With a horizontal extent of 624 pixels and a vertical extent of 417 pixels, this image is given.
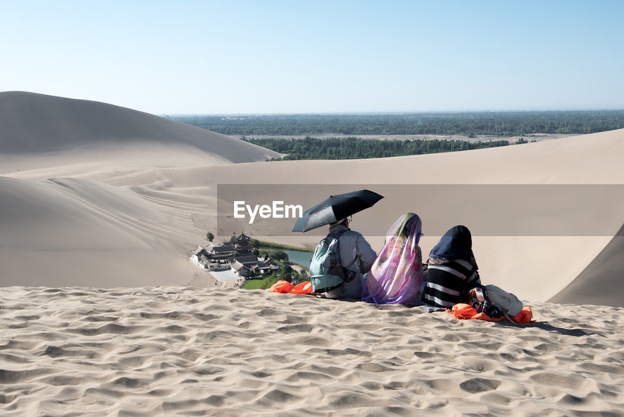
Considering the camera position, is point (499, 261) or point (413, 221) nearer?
point (413, 221)

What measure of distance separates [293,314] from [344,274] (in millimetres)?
1019

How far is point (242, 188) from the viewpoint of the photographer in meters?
34.3

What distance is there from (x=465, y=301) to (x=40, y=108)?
74.5 metres

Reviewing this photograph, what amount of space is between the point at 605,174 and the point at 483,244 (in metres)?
4.78

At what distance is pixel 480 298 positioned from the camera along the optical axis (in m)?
5.11

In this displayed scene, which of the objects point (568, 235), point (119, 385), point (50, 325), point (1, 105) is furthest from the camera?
point (1, 105)

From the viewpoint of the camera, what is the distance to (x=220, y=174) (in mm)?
38798

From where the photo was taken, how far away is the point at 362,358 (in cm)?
385

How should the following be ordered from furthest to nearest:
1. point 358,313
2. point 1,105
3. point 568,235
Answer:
1. point 1,105
2. point 568,235
3. point 358,313

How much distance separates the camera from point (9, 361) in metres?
3.43

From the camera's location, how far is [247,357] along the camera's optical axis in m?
3.76

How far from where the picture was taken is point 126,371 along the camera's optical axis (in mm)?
3354

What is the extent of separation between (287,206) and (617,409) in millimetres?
27178

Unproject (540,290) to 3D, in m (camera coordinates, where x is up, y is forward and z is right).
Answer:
(-1.68, 10.78, 4.67)

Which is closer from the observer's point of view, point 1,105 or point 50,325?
point 50,325

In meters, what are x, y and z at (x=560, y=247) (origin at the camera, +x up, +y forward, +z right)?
(-0.96, 12.76, 6.03)

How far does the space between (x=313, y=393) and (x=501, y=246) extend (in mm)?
12982

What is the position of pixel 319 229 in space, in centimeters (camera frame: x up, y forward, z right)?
(-100, 2489, 34)

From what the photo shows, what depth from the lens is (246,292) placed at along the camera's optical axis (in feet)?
20.2

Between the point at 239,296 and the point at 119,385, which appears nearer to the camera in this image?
the point at 119,385

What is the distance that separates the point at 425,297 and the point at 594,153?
18427 mm

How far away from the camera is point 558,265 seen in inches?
463
